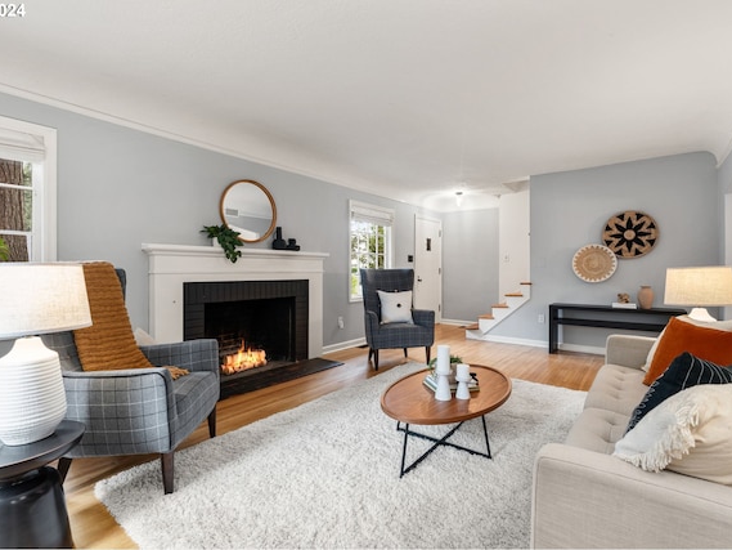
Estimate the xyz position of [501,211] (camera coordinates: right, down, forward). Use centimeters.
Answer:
(229, -106, 618)

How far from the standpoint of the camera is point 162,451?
1729 millimetres

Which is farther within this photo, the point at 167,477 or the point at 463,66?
the point at 463,66

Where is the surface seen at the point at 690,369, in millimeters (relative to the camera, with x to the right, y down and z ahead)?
(1013, 293, 1121)

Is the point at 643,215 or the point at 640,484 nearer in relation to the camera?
the point at 640,484

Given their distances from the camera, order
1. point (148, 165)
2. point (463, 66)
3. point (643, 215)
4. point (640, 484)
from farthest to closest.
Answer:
point (643, 215)
point (148, 165)
point (463, 66)
point (640, 484)

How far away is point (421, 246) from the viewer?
6583mm

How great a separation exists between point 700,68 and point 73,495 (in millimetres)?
4297

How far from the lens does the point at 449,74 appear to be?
2.45m

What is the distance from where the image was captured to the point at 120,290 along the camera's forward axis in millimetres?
2265

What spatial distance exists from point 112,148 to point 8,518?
253 centimetres

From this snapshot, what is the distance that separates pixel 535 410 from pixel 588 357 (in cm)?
228

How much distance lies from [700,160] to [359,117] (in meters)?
3.84

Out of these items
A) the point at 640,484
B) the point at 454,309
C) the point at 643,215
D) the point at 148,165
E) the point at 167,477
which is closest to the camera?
the point at 640,484

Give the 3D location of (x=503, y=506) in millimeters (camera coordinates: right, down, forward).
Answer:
(604, 1013, 1600)

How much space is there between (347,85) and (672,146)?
3.56 meters

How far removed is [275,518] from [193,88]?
2.78 metres

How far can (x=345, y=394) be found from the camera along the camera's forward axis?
3.08 m

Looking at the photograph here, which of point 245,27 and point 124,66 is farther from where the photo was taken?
point 124,66

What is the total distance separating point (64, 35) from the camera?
213cm

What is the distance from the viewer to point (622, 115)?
3.08 metres

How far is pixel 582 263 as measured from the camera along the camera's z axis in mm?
4638

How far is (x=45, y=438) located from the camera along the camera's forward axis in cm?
140
